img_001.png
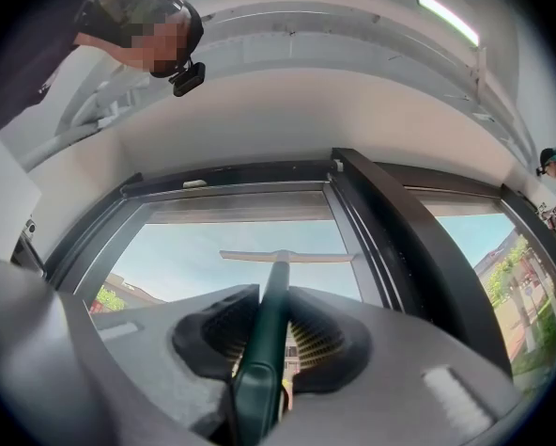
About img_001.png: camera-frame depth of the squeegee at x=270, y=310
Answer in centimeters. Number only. 9.7
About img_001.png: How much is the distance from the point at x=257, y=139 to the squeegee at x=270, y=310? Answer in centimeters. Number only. 46.0
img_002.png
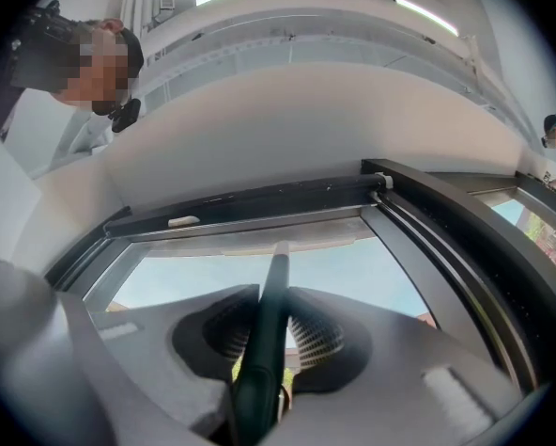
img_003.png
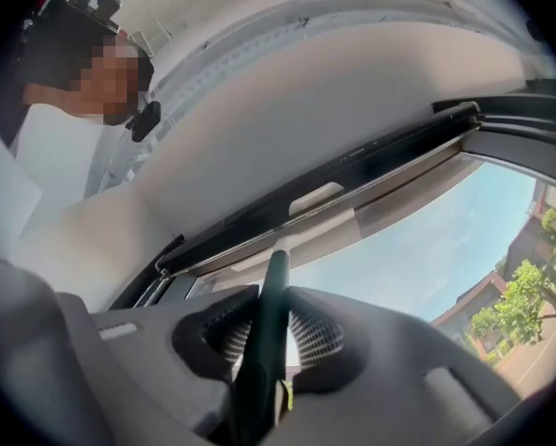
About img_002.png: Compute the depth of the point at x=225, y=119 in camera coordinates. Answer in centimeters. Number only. 27.4
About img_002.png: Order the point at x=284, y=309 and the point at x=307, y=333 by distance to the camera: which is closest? point at x=307, y=333
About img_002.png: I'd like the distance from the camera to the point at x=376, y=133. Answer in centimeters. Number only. 27.8
